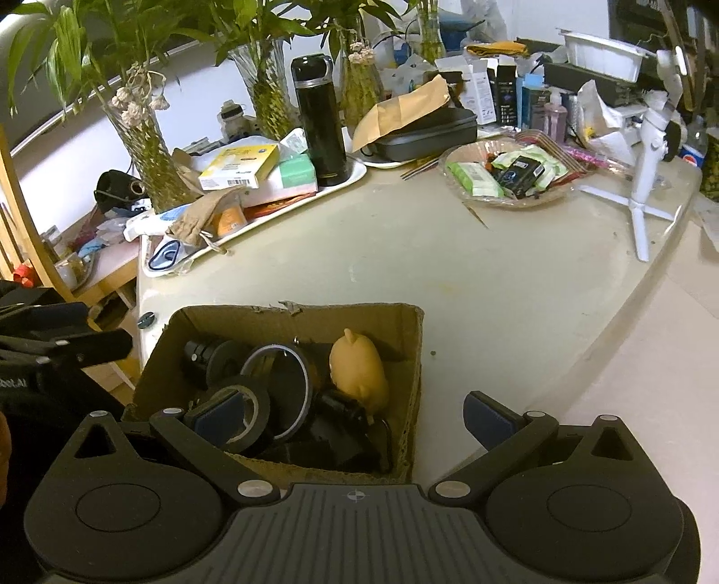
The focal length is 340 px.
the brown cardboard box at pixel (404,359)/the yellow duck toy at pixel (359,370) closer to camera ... yellow duck toy
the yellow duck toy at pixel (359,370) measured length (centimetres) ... 6
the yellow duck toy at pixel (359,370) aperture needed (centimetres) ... 4
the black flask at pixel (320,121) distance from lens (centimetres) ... 49
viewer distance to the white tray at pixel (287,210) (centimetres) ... 52
